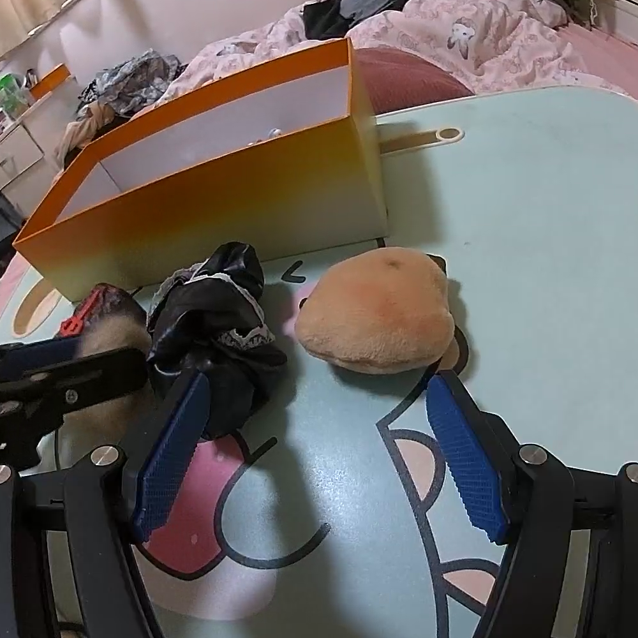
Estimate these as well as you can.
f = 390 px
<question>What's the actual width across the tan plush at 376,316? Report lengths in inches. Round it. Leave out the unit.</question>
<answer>2</answer>
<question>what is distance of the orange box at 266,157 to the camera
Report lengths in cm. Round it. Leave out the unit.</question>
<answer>15</answer>
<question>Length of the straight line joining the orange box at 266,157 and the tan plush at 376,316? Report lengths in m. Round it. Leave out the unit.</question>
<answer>0.08</answer>
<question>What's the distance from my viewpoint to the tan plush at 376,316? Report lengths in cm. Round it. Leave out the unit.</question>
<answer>12</answer>
